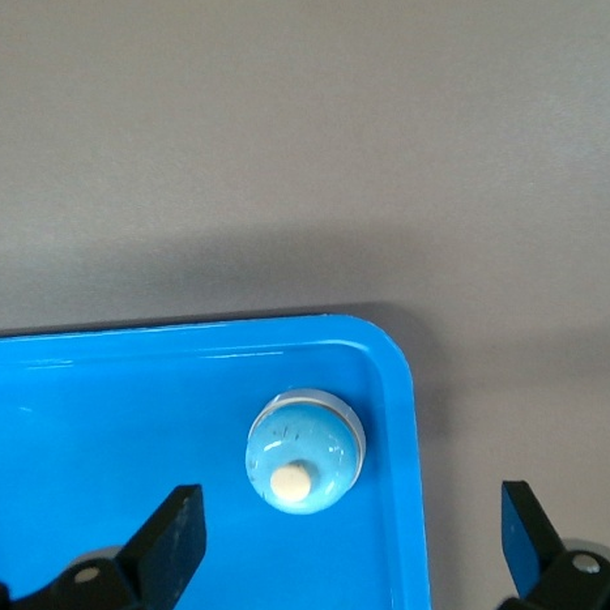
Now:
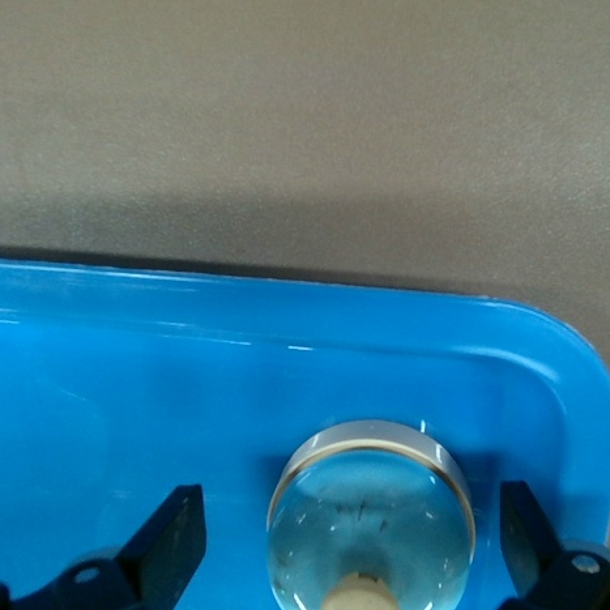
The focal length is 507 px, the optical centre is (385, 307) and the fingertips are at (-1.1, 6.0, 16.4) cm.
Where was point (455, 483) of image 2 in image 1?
[339, 412]
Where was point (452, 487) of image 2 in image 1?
[337, 414]
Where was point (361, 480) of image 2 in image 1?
[285, 418]
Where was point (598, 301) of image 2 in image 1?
[408, 303]
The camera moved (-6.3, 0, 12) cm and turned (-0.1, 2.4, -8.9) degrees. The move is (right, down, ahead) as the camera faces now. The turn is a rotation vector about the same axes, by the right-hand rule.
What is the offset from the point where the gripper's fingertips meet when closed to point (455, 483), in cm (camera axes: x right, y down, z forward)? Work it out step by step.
Same point in image 1: (339, 412)
Lens distortion: small
With the camera's turn undone = (339, 412) rotated by (0.1, -2.4, 8.9) degrees = (302, 402)
Disparity in x = 302 − 455 = -153 px
Pixels from centre = 302 − 385 = -83 px
Depth = (focal length × move right − pixels from centre × move ahead) / disparity = (507 × (-6.3) − (-83) × 12) / (-153) = (-3194.1 − (-996)) / (-153) = -2198.1 / (-153) = 14.4 cm
Right of the camera = (x − centre x) × depth / focal length = (455 − 385) × 14.4 / 507 = 2.0 cm
Down from the camera = (y − centre y) × depth / focal length = (483 − 307) × 14.4 / 507 = 5.0 cm
From the fingertips = (right, down, depth) − fingertips = (2.0, 5.0, 14.4) − (-1.1, 6.0, 16.4) = (3.1, -1.0, -2.0) cm
Between the fingers? maybe
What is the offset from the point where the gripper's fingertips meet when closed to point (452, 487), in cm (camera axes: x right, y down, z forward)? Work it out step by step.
Same point in image 1: (337, 414)
Lens distortion: small
With the camera's turn undone = (337, 414) rotated by (0.1, -2.4, 8.9) degrees = (300, 403)
Disparity in x = 300 − 452 = -152 px
Pixels from centre = 300 − 385 = -85 px
Depth = (focal length × move right − pixels from centre × move ahead) / disparity = (507 × (-6.3) − (-85) × 12) / (-152) = (-3194.1 − (-1020)) / (-152) = -2174.1 / (-152) = 14.3 cm
Right of the camera = (x − centre x) × depth / focal length = (452 − 385) × 14.3 / 507 = 1.9 cm
Down from the camera = (y − centre y) × depth / focal length = (487 − 307) × 14.3 / 507 = 5.1 cm
From the fingertips = (right, down, depth) − fingertips = (1.9, 5.1, 14.3) − (-1.1, 6.0, 16.4) = (3.0, -0.9, -2.1) cm
Between the fingers? maybe
